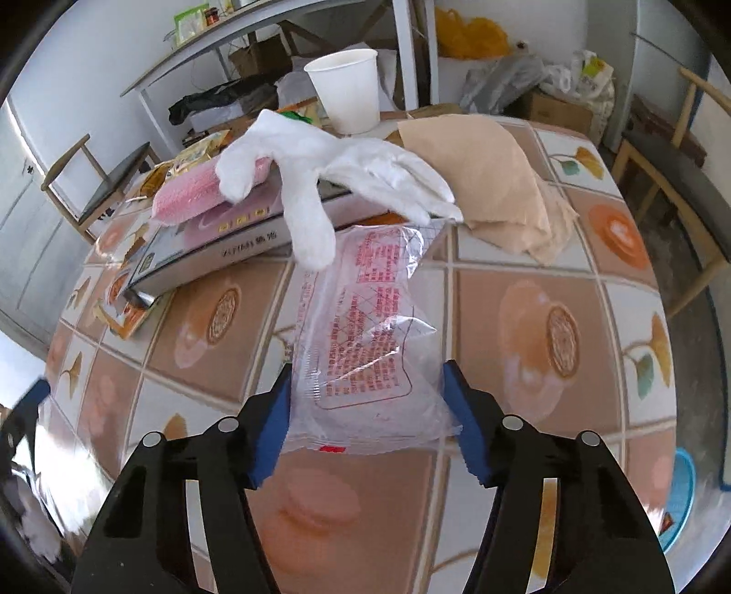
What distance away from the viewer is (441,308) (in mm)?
132

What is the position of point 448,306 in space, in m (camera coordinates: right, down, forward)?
(0.036, 0.003, 0.132)

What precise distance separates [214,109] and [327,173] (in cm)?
118.1

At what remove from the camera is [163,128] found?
80.3 centimetres

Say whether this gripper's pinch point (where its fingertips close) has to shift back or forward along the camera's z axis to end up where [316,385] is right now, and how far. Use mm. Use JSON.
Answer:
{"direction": "back", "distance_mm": 23}

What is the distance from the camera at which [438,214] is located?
0.151 m

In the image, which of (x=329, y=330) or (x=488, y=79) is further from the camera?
(x=488, y=79)

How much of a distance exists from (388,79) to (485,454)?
1348 mm

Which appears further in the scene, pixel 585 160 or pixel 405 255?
pixel 585 160

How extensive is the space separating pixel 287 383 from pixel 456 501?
0.084 meters

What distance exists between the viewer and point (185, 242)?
0.488 ft

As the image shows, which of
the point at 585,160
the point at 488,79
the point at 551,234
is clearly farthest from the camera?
the point at 488,79

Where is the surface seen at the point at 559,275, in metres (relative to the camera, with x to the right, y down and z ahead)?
(0.103, -0.013, 0.131)

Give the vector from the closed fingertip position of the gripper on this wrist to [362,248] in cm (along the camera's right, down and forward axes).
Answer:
(-0.7, -6.3, 1.7)

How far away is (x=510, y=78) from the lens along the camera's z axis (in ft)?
2.296

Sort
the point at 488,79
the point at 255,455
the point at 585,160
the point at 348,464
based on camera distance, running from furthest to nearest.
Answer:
the point at 488,79 → the point at 585,160 → the point at 348,464 → the point at 255,455

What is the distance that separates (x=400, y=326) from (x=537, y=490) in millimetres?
84

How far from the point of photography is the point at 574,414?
0.094 metres

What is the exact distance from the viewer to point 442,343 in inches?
4.82

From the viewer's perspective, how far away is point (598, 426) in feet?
0.287

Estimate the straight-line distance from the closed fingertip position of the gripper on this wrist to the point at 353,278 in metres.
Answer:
0.048

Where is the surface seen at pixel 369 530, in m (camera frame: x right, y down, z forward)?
(-0.002, 0.094, 0.086)

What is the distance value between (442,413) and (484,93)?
110.9 cm

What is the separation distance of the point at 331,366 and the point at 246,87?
4.112 ft

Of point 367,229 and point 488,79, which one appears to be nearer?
point 367,229

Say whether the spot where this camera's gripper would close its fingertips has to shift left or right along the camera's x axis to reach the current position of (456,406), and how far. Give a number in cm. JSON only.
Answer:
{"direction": "right", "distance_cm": 2.8}

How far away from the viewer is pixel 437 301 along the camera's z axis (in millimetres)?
134
